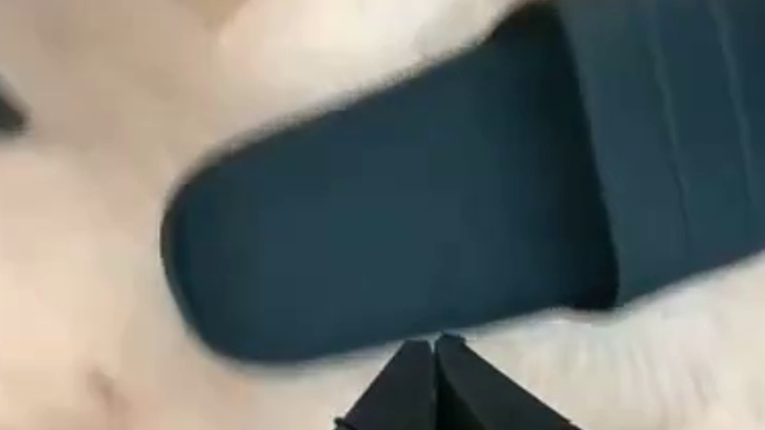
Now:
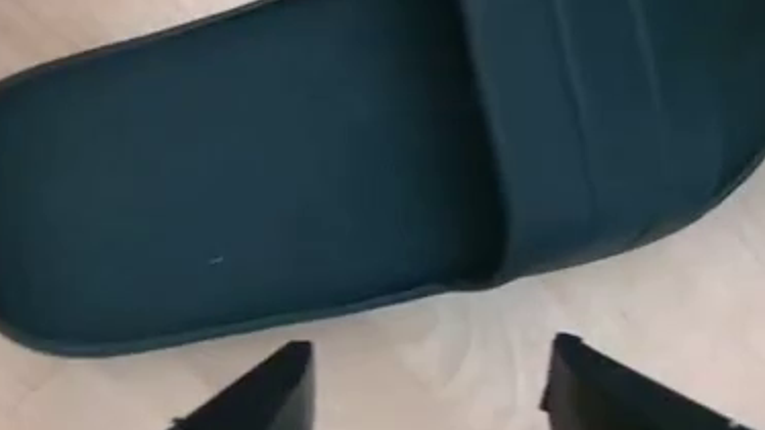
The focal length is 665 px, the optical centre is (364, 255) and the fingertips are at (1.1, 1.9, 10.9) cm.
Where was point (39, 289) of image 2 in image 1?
[243, 319]
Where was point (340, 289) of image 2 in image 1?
[473, 310]
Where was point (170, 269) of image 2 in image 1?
[333, 294]
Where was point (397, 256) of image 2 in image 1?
[520, 282]
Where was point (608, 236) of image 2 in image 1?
[707, 267]
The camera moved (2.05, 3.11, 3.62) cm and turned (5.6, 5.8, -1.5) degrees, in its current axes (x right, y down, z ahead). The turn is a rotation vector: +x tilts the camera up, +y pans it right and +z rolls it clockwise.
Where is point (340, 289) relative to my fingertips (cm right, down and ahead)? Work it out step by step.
Same point in image 1: (473, 310)
Lens distortion: small
Without the rotation = (473, 310) rotated by (-5.6, -5.8, 1.5) degrees = (403, 377)
Disparity in y = 377 - 289 = 88 px
Pixels from centre = 377 - 255 = 122 px
Depth = (focal length · move down - pixels from centre · move ahead) / disparity = (665 · 3.11 - 122 · 3.62) / 88 = (2068.15 - 441.64) / 88 = 1626.51 / 88 = 18.5 cm
Right of the camera = (x - centre x) · depth / focal length = (340 - 364) · 18.5 / 665 = -0.7 cm
Down from the camera = (y - centre y) · depth / focal length = (289 - 255) · 18.5 / 665 = 0.9 cm
From the fingertips = (right, down, depth) - fingertips = (-0.7, 0.9, 18.5) - (1.1, 1.9, 10.9) = (-1.8, -1.0, 7.6) cm
Would the fingertips close on that exact spot? no
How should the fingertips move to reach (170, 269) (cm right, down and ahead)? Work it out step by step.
Same point in image 1: (333, 294)
Lens distortion: small
Without the rotation = (333, 294) rotated by (-5.6, -5.8, 1.5) degrees = (262, 359)
Disparity in x = 262 - 170 = 92 px
Pixels from centre = 262 - 364 = -102 px
Depth = (focal length · move right - pixels from centre · move ahead) / disparity = (665 · 2.05 - (-102) · 3.62) / 92 = (1363.25 - (-369.24)) / 92 = 1732.49 / 92 = 18.8 cm
Right of the camera = (x - centre x) · depth / focal length = (170 - 364) · 18.8 / 665 = -5.5 cm
Down from the camera = (y - centre y) · depth / focal length = (269 - 255) · 18.8 / 665 = 0.4 cm
From the fingertips = (right, down, depth) - fingertips = (-5.5, 0.4, 18.8) - (1.1, 1.9, 10.9) = (-6.6, -1.5, 7.9) cm
Would the fingertips close on that exact spot? no
